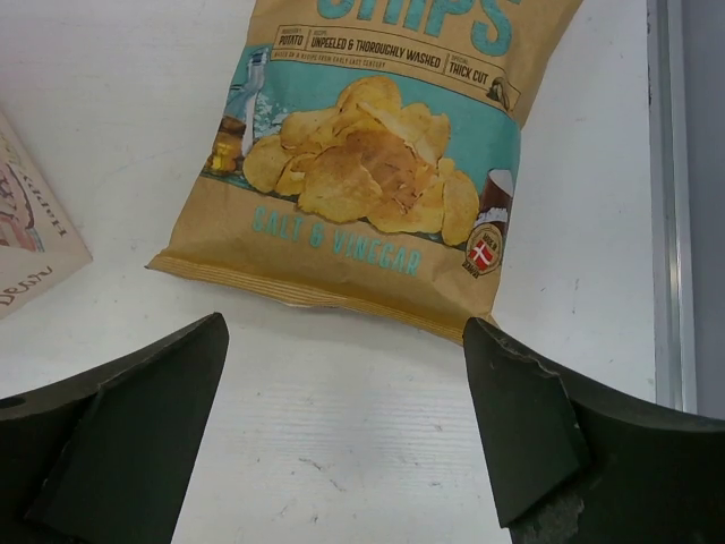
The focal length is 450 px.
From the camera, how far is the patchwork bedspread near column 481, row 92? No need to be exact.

not in the image

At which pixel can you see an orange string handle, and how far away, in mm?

no orange string handle in view

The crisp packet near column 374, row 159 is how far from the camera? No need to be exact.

231 mm

